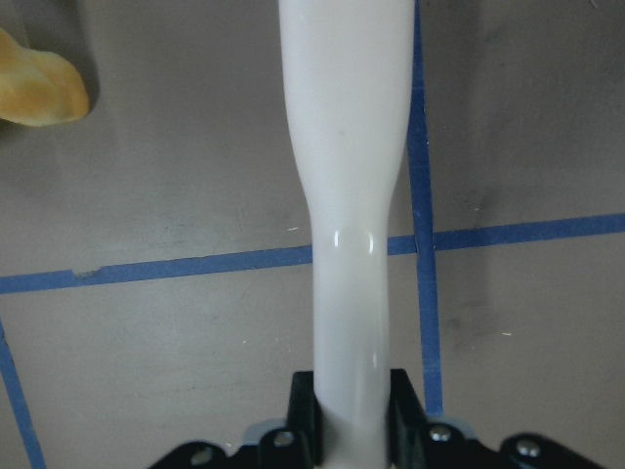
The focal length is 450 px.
Query: the depth at the spot at pixel (193, 309)? Roughly is fine.
Result: roughly 25 centimeters
Query: Which one is farther, camera-wise: the spot at pixel (378, 263) or the spot at pixel (582, 432)?
Result: the spot at pixel (582, 432)
Query: From the camera's point of view, is the spot at pixel (29, 61) more than 34 centimeters away?
Result: no
Query: i need the depth for the spot at pixel (399, 71)
Roughly is fine.
Result: roughly 13 centimeters
Query: Find the depth of the spot at pixel (609, 236). Roughly is fine.
Result: roughly 23 centimeters
Query: How far does the spot at pixel (263, 57) lie from the point of view of this shot? Roughly is fine.
Result: roughly 21 centimeters
Query: Checking: how far is the spot at pixel (263, 57) from the spot at pixel (193, 309)? Roughly is fine.
Result: roughly 14 centimeters
